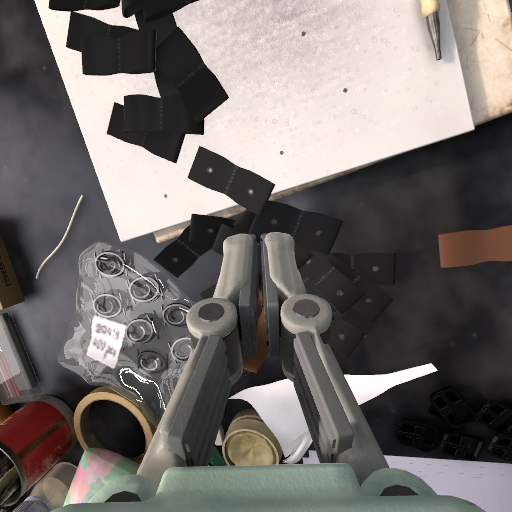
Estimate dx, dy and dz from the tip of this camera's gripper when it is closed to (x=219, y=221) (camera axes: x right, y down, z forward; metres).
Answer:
(-0.029, -0.034, 0.121)

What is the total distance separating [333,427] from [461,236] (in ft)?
0.69

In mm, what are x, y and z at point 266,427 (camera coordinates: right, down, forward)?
(9, 143, 287)

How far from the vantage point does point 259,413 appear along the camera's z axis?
289 millimetres

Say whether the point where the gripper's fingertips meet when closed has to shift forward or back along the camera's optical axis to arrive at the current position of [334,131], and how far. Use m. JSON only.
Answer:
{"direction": "forward", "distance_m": 0.086}

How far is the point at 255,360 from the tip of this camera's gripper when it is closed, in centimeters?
3.2

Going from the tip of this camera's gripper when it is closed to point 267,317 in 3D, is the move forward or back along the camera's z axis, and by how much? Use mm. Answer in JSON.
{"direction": "back", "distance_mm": 26}

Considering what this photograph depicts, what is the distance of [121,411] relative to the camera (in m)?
0.35

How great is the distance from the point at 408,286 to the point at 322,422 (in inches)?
7.99

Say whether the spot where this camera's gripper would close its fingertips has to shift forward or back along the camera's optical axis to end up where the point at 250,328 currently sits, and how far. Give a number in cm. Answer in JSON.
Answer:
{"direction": "back", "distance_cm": 2.6}

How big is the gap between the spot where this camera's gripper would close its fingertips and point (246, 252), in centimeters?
1.3

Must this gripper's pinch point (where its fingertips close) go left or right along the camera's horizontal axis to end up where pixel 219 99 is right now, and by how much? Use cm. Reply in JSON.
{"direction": "left", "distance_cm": 2.5}

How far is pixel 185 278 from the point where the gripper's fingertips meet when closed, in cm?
17.5

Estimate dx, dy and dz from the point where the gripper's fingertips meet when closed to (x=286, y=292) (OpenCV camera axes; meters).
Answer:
(0.008, 0.003, -0.027)

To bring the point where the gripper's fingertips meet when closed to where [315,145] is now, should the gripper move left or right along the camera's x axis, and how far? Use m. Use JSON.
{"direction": "right", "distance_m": 0.038}

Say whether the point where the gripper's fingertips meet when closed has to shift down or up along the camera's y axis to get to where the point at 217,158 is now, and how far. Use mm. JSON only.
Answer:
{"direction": "up", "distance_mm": 77}

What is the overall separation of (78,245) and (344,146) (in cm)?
24.9

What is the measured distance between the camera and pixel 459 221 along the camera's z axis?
0.24 metres

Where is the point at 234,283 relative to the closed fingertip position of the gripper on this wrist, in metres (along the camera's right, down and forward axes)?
(-0.009, 0.001, -0.023)

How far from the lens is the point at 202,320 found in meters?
0.10
